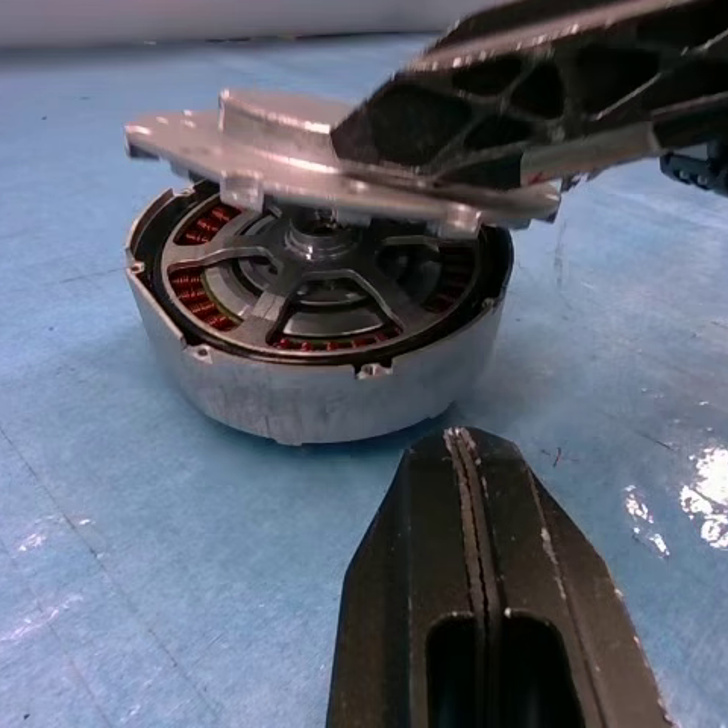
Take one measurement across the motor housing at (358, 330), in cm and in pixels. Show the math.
Real size ≈ 7.8 cm
Opposite edges: (132, 293), (490, 352)
Size in the image = √((490 - 132)² + (352 - 293)²) = 363 px
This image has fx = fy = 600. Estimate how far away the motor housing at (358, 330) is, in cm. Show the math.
Depth = focal length × real size / size in the image = 600 × 7.8 / 363 = 12.9 cm
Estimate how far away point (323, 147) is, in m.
0.12
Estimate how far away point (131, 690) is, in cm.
9.3
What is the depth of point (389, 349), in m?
0.12
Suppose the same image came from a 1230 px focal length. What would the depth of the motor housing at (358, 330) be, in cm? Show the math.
Depth = focal length × real size / size in the image = 1230 × 7.8 / 363 = 26.4 cm
